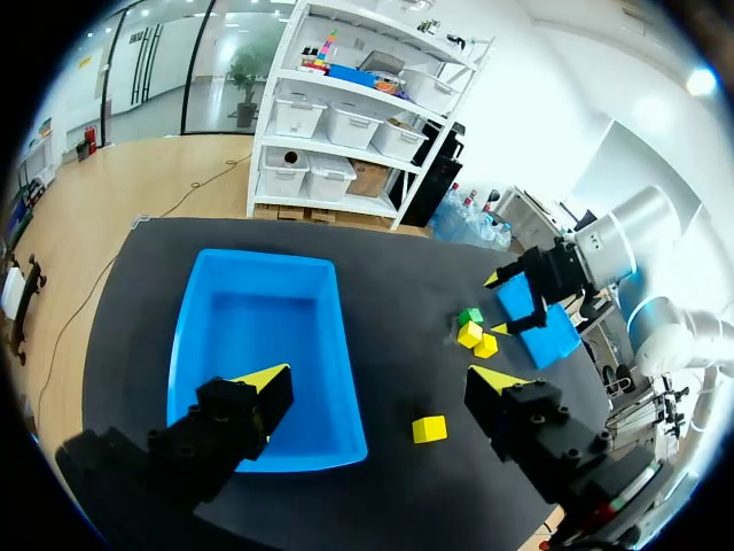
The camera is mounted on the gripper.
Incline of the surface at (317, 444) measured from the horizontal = 2°
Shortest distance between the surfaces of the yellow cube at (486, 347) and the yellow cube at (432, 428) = 15.5cm
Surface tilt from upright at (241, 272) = 1°
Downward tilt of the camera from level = 43°
